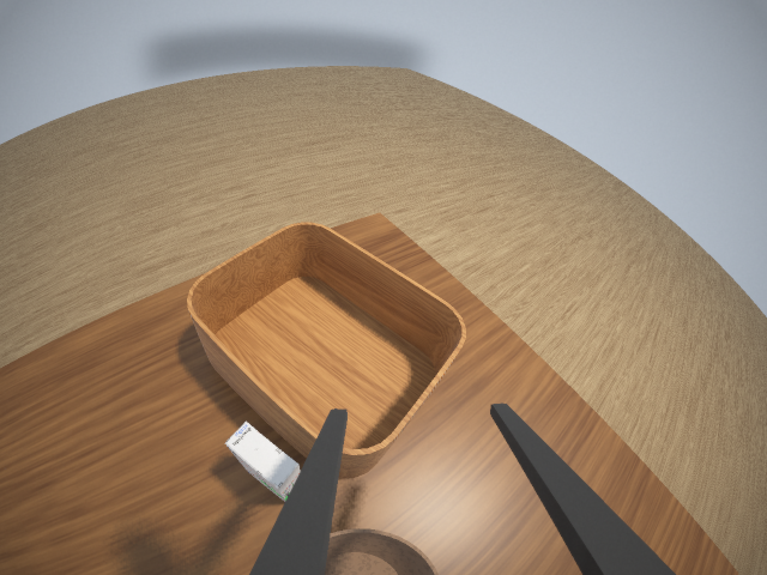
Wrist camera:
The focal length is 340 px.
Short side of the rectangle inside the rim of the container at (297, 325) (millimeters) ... 120 mm
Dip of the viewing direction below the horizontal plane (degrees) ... 45 degrees
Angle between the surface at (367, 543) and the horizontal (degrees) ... 66 degrees
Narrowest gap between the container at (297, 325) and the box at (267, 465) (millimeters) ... 16 mm
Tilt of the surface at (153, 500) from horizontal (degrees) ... 0 degrees
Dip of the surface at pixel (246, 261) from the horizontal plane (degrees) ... 90 degrees
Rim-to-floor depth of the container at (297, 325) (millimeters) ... 59 mm
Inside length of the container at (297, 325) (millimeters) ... 153 mm
